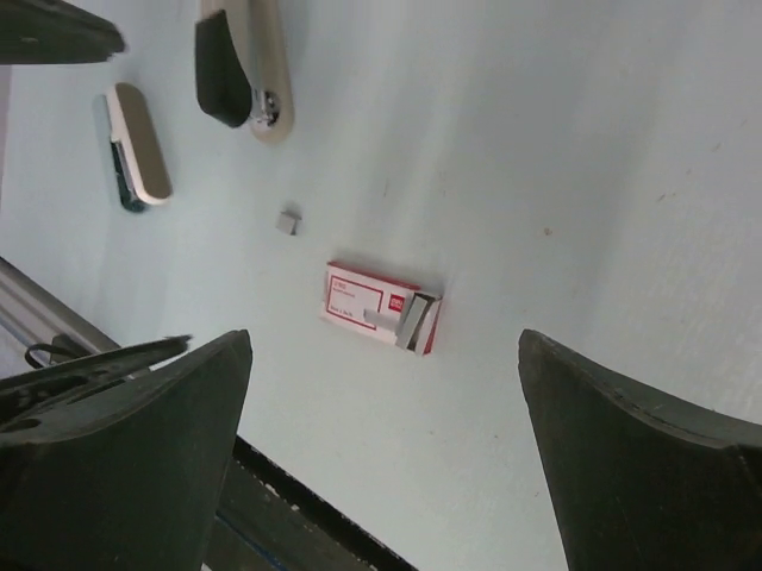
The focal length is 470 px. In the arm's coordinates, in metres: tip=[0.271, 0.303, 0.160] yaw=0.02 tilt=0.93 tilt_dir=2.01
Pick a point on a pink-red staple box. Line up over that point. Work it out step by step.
Pink-red staple box: pixel (381, 308)
Going straight down, the gripper lands at: (501, 303)
Gap right in the image ≈ -0.074 m
Gap up in the image ≈ -0.006 m
Image right, in the arm's axes = (cos(yaw), sin(yaw)) = (cos(0.02), sin(0.02)) = (1.000, 0.020)
Image up, in the arm's axes = (-sin(yaw), cos(yaw)) = (-0.020, 1.000)
Move = gap right × image right + gap up × image up = -0.074 × (1.000, 0.020) + (-0.006) × (-0.020, 1.000) = (-0.074, -0.007) m
New position = tip + move = (0.271, 0.303) + (-0.074, -0.007) = (0.197, 0.296) m
Length of the move = √((-0.074)² + (-0.007)²) = 0.074 m
Lined up already (within 0.02 m)? 0.074 ≥ 0.02, so no
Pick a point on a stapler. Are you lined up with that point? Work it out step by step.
Stapler: pixel (239, 66)
Going straight down, the gripper lands at: (501, 303)
Gap right in the image ≈ -0.147 m
Gap up in the image ≈ 0.146 m
Image right, in the arm's axes = (cos(yaw), sin(yaw)) = (cos(0.02), sin(0.02)) = (1.000, 0.020)
Image up, in the arm's axes = (-sin(yaw), cos(yaw)) = (-0.020, 1.000)
Move = gap right × image right + gap up × image up = -0.147 × (1.000, 0.020) + 0.146 × (-0.020, 1.000) = (-0.150, 0.143) m
New position = tip + move = (0.271, 0.303) + (-0.150, 0.143) = (0.121, 0.446) m
Length of the move = √((-0.150)² + 0.143²) = 0.207 m
Lined up (within 0.02 m)? 0.207 ≥ 0.02, so no
